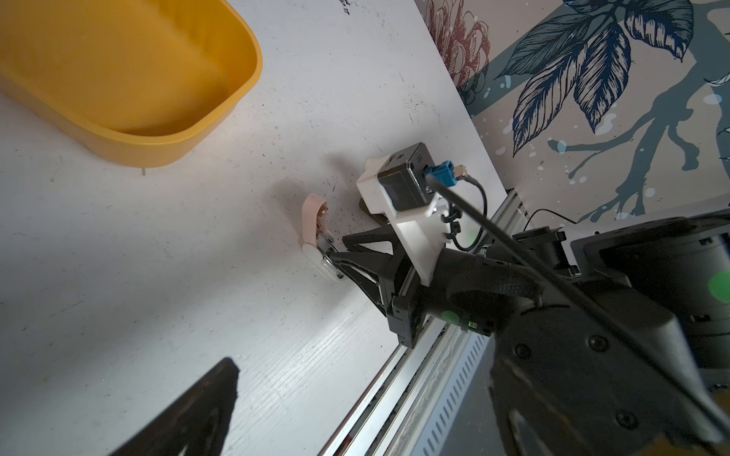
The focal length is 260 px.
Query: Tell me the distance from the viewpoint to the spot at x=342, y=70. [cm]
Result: 40.7 cm
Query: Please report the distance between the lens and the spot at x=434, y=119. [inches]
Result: 21.5 in
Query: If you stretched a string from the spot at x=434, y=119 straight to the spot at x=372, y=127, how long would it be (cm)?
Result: 20.1 cm
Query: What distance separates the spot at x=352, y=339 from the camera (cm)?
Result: 29.4 cm
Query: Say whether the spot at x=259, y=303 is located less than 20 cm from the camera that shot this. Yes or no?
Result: no
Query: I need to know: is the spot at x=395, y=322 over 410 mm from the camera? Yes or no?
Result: no
